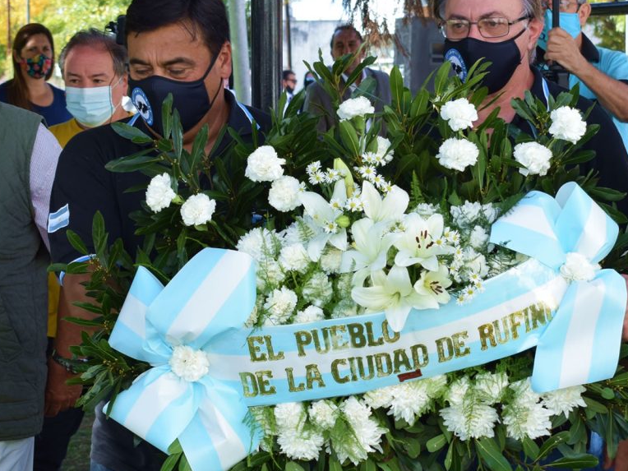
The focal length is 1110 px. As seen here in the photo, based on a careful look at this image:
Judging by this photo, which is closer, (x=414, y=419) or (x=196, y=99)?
(x=414, y=419)

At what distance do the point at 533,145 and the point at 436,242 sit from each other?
329 millimetres

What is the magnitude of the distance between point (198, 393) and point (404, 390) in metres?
0.40

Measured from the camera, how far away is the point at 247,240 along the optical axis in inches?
84.8

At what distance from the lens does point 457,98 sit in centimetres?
223

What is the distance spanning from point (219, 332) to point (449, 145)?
563 mm

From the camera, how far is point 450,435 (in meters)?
2.05

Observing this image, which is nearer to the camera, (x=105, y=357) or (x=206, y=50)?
(x=105, y=357)

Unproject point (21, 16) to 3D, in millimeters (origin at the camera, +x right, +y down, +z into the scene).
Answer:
(-11107, -8320, 42705)

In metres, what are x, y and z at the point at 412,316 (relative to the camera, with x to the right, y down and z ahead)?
(0.18, 0.15, 2.07)

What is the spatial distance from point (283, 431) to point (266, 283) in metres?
0.28

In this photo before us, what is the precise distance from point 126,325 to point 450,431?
65cm

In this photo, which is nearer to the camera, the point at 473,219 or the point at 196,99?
the point at 473,219

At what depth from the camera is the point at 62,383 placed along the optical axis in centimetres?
360

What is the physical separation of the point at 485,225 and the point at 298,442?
1.77 feet

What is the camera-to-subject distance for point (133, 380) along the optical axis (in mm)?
2267

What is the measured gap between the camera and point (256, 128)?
7.52 feet

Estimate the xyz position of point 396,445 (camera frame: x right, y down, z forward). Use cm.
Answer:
(15, 39, 207)

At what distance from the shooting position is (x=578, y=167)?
2260mm

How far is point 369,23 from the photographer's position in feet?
14.1

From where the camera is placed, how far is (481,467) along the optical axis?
205 cm
